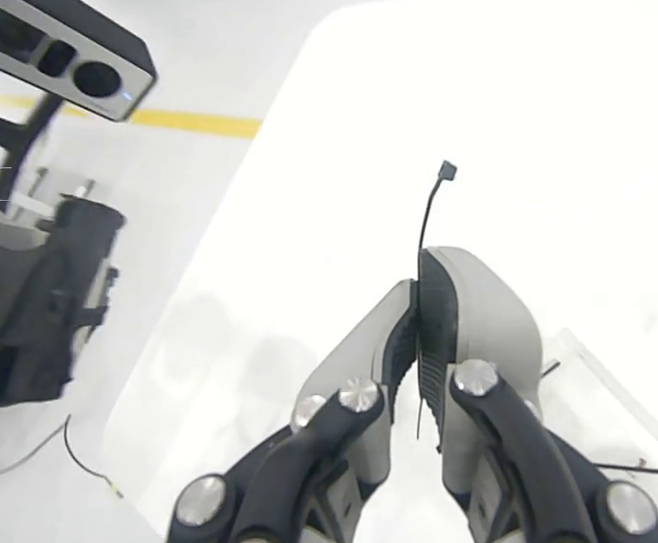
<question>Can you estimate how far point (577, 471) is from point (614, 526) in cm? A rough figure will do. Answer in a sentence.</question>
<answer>The segment joining point (614, 526) and point (577, 471) has a length of 1 centimeter.</answer>
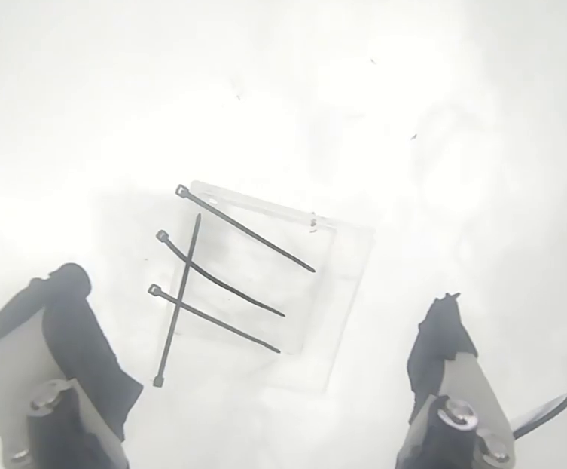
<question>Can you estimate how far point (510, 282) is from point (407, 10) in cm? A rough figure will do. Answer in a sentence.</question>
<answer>The segment joining point (407, 10) and point (510, 282) has a length of 18 centimeters.</answer>
